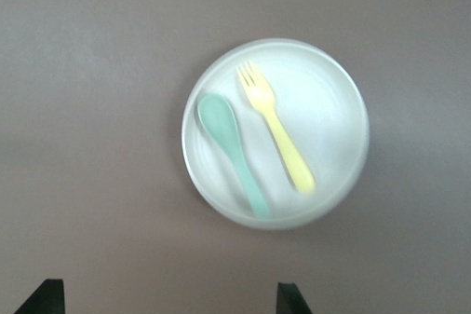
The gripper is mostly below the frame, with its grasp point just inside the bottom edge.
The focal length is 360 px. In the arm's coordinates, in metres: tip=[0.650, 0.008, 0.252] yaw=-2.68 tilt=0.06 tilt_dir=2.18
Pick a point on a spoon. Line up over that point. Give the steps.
Spoon: at (233, 150)
Where the gripper would land: (183, 186)
Error right in the image ~ 0.058 m
Error up in the image ~ 0.042 m
Image right, in the arm's axes = (cos(yaw), sin(yaw)) = (cos(-2.68), sin(-2.68)) = (-0.895, -0.445)
Image up, in the arm's axes = (-sin(yaw), cos(yaw)) = (0.445, -0.895)
Move = error right * image right + error up * image up = 0.058 * (-0.895, -0.445) + 0.042 * (0.445, -0.895) = (-0.033, -0.063) m
Target = tip + move = (0.650, 0.008) + (-0.033, -0.063) = (0.617, -0.055) m
Distance to move = sqrt((-0.033)**2 + (-0.063)**2) = 0.071 m
Lined up already (within 0.02 m)? 0.071 >= 0.02, so no
